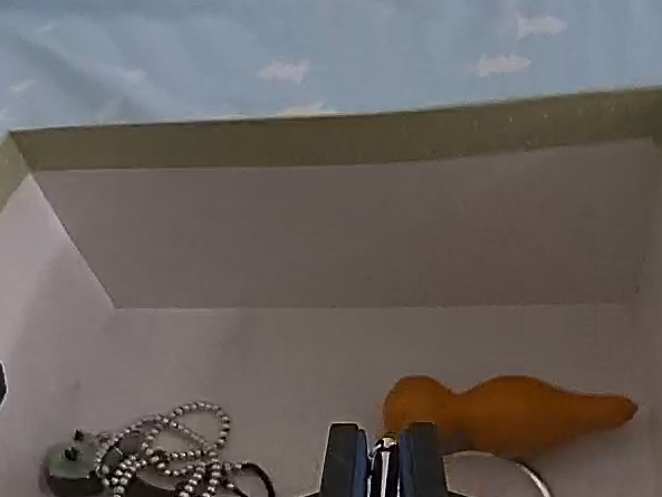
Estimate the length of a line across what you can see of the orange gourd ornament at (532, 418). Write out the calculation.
Real size ≈ 8.1 cm
Edges: (384, 405), (618, 426)
Size in pixels = √((618 − 384)² + (426 − 405)²) = 235 px
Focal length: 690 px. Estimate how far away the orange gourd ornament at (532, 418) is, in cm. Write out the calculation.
Depth = focal length × real size / size in pixels = 690 × 8.1 / 235 = 23.8 cm
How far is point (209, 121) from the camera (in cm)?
21.0
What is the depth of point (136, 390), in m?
0.275
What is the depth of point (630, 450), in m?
0.221
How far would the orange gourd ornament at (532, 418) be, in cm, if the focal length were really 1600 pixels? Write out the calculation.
Depth = focal length × real size / size in pixels = 1600 × 8.1 / 235 = 55.1 cm
